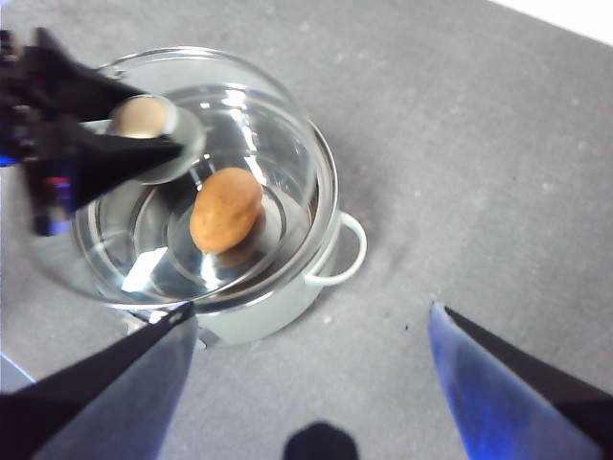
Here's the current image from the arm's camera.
Seen from the camera, the surface at (507, 175) lies at a depth of 544 millimeters.
The surface at (535, 36) is at a depth of 639 millimeters.
The segment joining the surface at (500, 106) and the surface at (174, 424) has a length of 553 millimeters.
Comparing how far the surface at (174, 424) and the surface at (500, 106) are from the camera, the farther is the surface at (500, 106).
The actual distance between the surface at (556, 341) and the surface at (157, 214) is close to 452 millimeters.
Comparing the surface at (556, 341) with the surface at (162, 375), the nearer to the camera is the surface at (162, 375).
Measured in 3D, the distance from the surface at (535, 36) to the surface at (507, 175) is 251 millimeters.
